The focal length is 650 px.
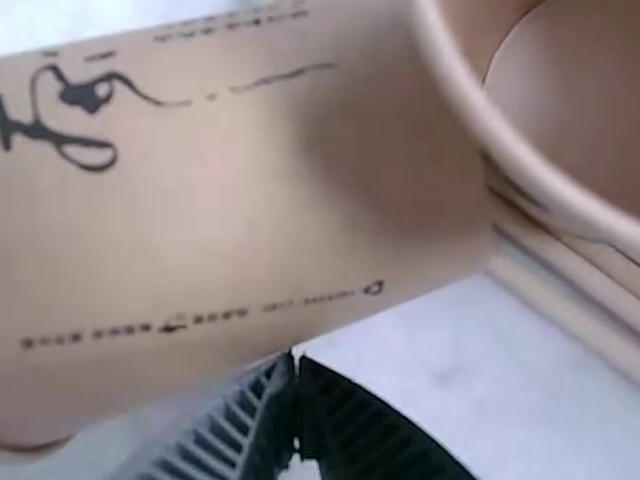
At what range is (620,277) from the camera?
127 millimetres

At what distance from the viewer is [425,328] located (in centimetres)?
13.9

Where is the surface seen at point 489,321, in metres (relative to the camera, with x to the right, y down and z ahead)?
(0.036, 0.017, 0.138)

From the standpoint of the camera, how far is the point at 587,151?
132mm

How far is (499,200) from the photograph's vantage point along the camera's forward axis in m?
0.135

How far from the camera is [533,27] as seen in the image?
0.134 m

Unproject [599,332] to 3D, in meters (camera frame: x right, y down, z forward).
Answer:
(0.056, 0.018, 0.129)

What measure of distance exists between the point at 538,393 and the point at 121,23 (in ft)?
0.425

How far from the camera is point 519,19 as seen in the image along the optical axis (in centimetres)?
13.8

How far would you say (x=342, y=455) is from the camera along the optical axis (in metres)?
0.103

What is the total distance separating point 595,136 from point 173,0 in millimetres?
101

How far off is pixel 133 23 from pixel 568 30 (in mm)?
101

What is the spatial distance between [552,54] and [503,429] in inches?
3.07

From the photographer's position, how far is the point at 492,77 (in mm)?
137

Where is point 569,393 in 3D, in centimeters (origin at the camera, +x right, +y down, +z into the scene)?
(5.2, 3.2, 13.4)

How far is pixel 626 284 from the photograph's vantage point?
127 millimetres

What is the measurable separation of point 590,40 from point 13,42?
13.6 cm

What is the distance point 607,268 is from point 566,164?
22 mm
